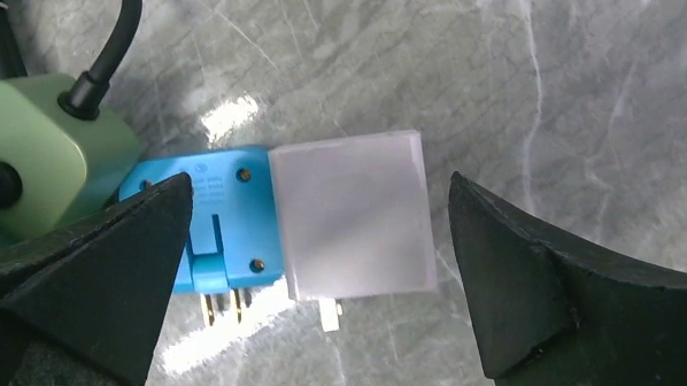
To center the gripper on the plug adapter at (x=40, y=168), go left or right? left
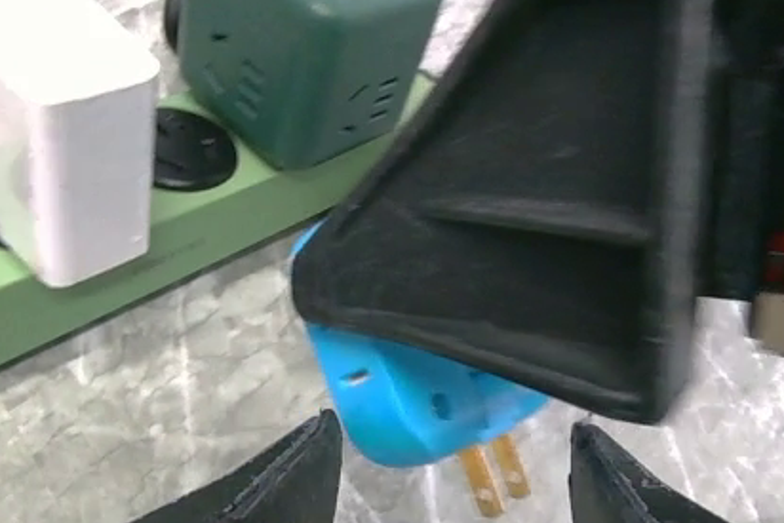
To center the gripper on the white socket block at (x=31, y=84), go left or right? left
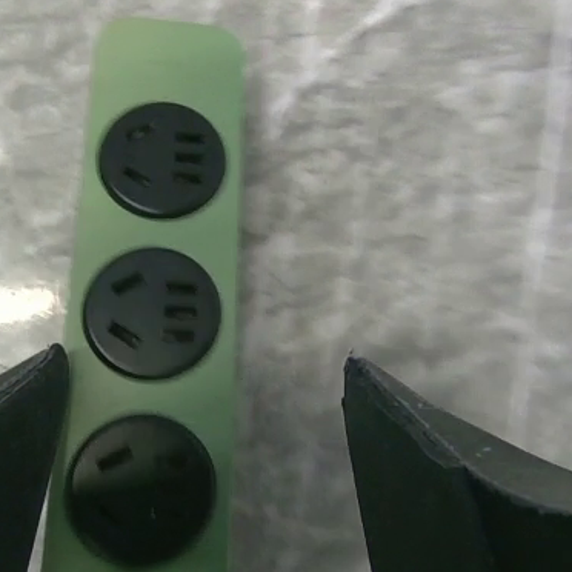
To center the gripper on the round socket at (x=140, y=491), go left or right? left
